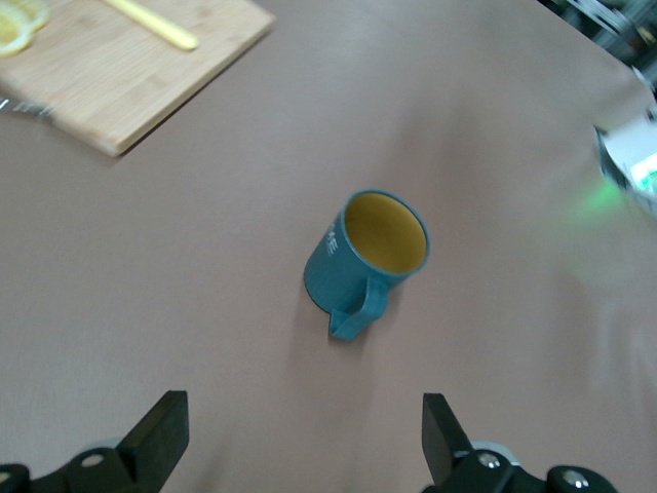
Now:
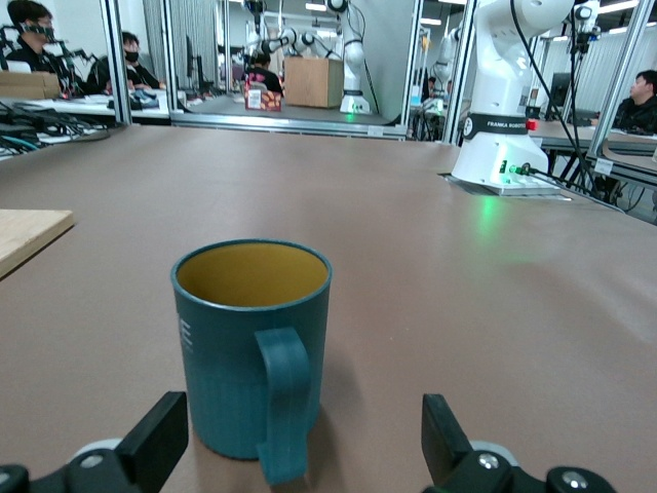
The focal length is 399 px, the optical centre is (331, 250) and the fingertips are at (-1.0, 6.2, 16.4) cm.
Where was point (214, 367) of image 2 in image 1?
[336, 270]
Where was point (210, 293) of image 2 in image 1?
[357, 222]
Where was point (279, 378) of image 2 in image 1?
[366, 312]
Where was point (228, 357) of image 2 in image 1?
[347, 275]
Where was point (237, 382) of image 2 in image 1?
[343, 284]
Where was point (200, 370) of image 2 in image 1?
[327, 265]
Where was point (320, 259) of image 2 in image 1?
[427, 241]
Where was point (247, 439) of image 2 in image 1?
[330, 304]
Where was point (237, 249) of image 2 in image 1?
[385, 198]
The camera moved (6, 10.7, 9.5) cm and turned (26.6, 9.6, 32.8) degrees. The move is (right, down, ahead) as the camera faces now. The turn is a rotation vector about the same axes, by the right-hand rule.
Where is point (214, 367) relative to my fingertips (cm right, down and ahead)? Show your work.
Same point in image 1: (336, 270)
Lens distortion: small
Without the rotation = (336, 270) rotated by (-26.6, -9.6, -32.8) degrees = (337, 479)
Disparity in x = 337 - 214 = 123 px
Pixels from centre = 337 - 331 = 6 px
Depth = (focal length × move right - pixels from centre × move ahead) / disparity = (399 × 6 - 6 × 9.5) / 123 = (2394 - 57) / 123 = 2337 / 123 = 19.0 cm
Right of the camera = (x - centre x) × depth / focal length = (214 - 331) × 19.0 / 399 = -5.6 cm
Down from the camera = (y - centre y) × depth / focal length = (367 - 250) × 19.0 / 399 = 5.6 cm
Offset = (right, down, depth) - fingertips = (-5.6, 5.6, 19.0) - (-1.0, 6.2, 16.4) = (-4.6, -0.6, 2.6) cm
Is that point where the fingertips would close? no
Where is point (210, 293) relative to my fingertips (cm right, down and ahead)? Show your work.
Same point in image 1: (357, 222)
Lens distortion: small
Without the rotation = (357, 222) rotated by (-26.6, -9.6, -32.8) degrees = (327, 415)
Disparity in y = 415 - 293 = 122 px
Pixels from centre = 415 - 250 = 165 px
Depth = (focal length × move down - pixels from centre × move ahead) / disparity = (399 × 10.7 - 165 × 9.5) / 122 = (4269.3 - 1567.5) / 122 = 2701.8 / 122 = 22.1 cm
Right of the camera = (x - centre x) × depth / focal length = (210 - 331) × 22.1 / 399 = -6.7 cm
Down from the camera = (y - centre y) × depth / focal length = (293 - 250) × 22.1 / 399 = 2.4 cm
Offset = (right, down, depth) - fingertips = (-6.7, 2.4, 22.1) - (-1.0, 6.2, 16.4) = (-5.7, -3.8, 5.7) cm
Is that point where the fingertips would close? no
